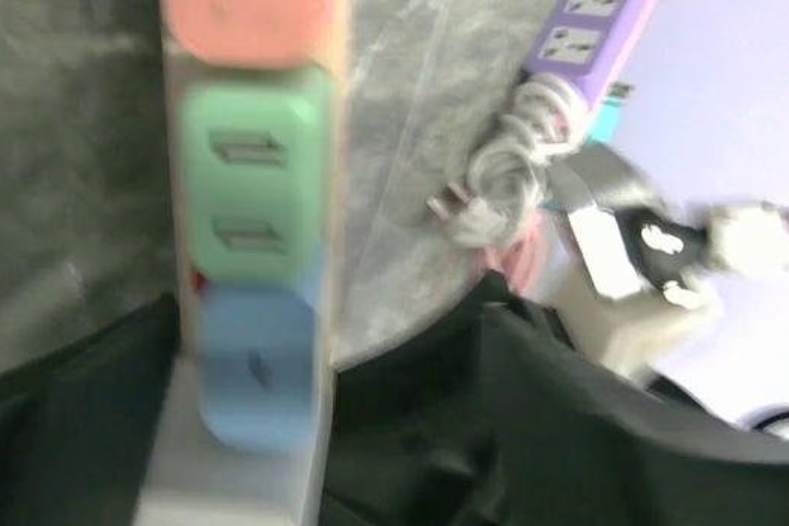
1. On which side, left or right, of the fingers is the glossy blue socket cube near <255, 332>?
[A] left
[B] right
A
